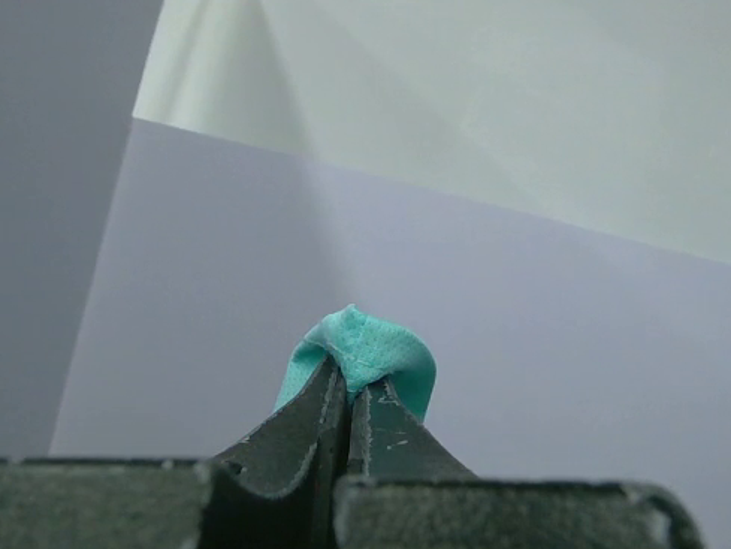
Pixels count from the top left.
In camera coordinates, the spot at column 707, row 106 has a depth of 726 mm.
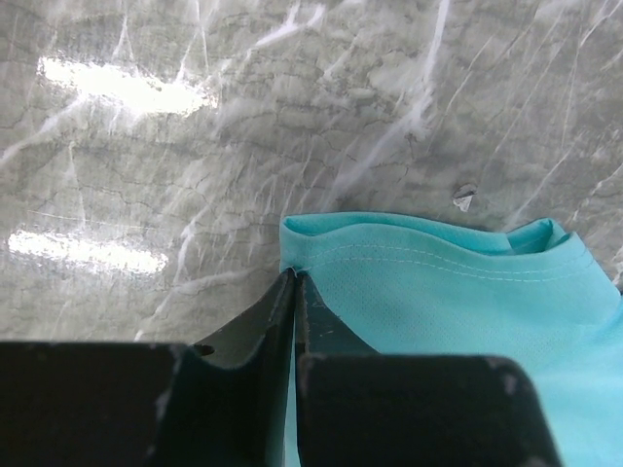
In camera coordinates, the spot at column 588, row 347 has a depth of 178 mm.
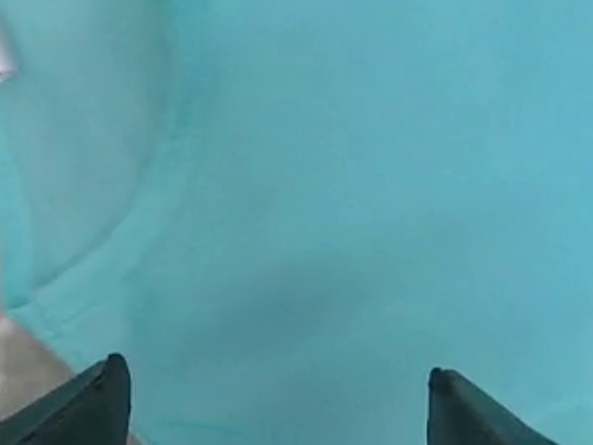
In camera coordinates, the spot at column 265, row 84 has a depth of 295 mm.
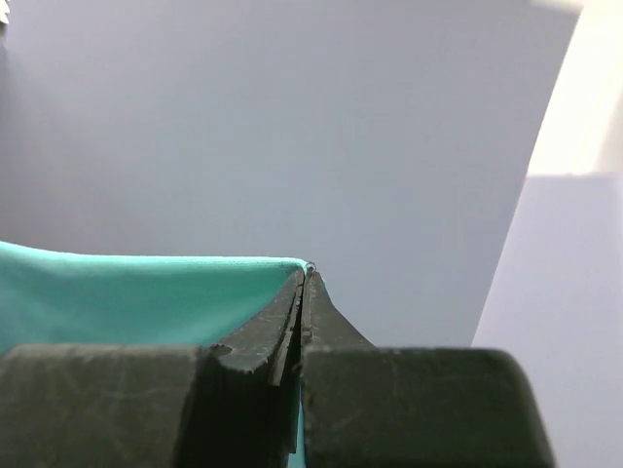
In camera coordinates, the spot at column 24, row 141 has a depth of 860 mm.
